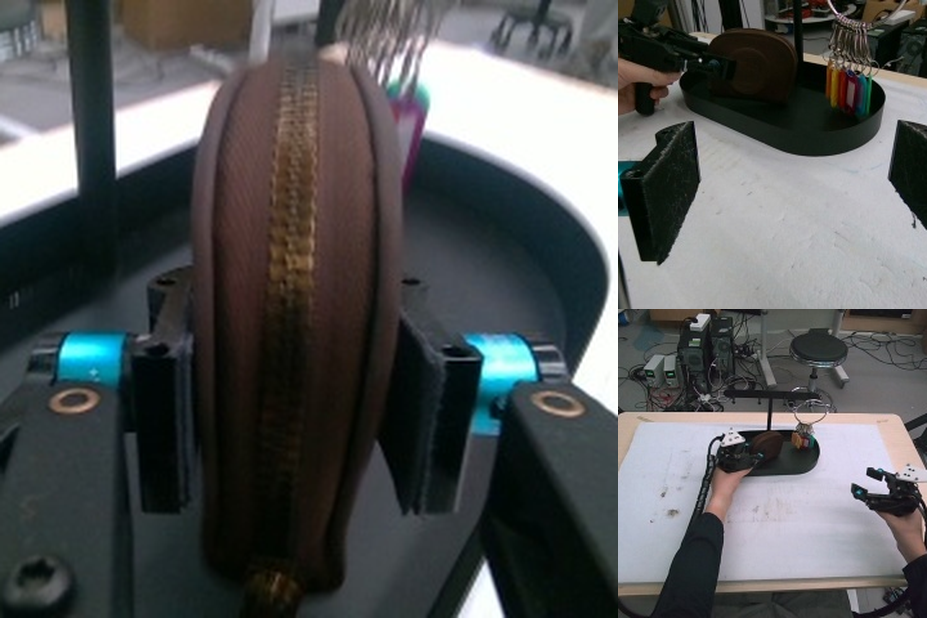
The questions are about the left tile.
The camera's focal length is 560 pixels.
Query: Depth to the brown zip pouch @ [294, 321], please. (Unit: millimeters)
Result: 75 millimeters.
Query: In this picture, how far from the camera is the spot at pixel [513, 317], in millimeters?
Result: 215 millimeters.
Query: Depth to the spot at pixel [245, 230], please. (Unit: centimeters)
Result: 7.6 centimeters.
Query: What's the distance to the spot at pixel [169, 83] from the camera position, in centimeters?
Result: 203.5 centimeters.
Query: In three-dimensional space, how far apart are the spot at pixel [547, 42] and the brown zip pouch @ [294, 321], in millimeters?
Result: 3417 millimeters.
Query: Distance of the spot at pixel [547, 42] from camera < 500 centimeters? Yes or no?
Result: Yes.
